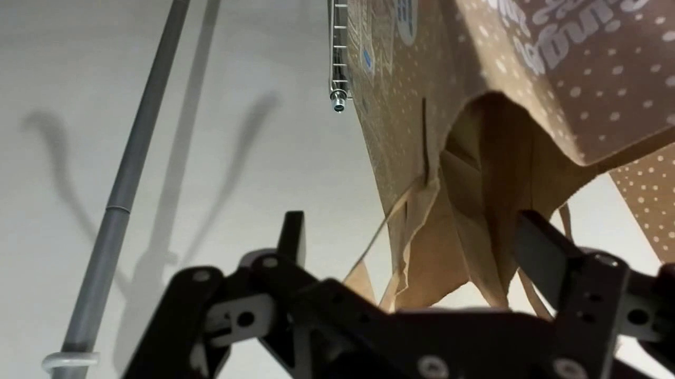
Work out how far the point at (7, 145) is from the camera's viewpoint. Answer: 28.8 inches
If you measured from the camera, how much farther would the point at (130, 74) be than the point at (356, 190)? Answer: 6.8 inches
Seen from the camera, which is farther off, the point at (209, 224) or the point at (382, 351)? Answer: the point at (209, 224)
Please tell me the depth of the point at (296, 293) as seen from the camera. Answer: 3.7 inches
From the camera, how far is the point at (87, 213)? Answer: 25.5 inches
